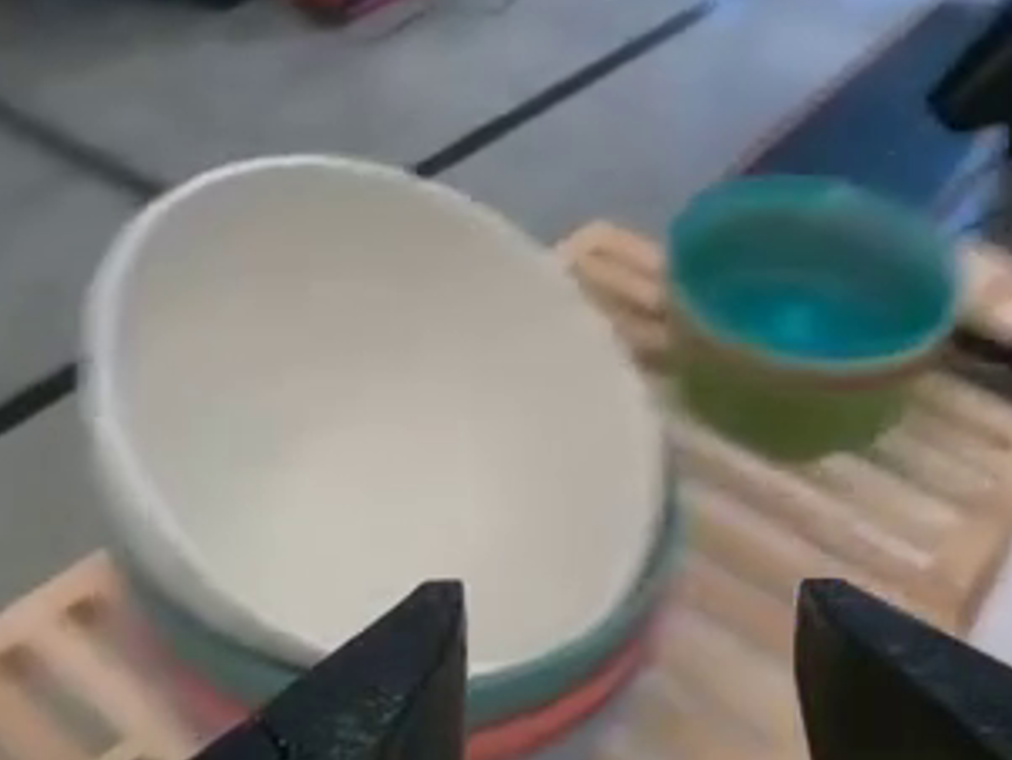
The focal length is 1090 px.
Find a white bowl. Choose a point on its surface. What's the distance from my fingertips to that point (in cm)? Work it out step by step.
Where the fingertips would meet: at (635, 630), depth ≈ 11.0 cm
White bowl: at (358, 401), depth ≈ 31.9 cm
Forward = object depth - fingertip depth = 31.9 - 11.0 = 20.9 cm
Right of the fingertips ≈ -6.2 cm
Down from the fingertips ≈ -3.0 cm
Straight-line distance = √(forward² + right² + down²) = √(20.9² + (-6.2)² + (-3.0)²) = 22.0 cm
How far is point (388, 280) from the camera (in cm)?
31.8
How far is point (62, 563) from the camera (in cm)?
171.6
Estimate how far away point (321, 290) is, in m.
0.31
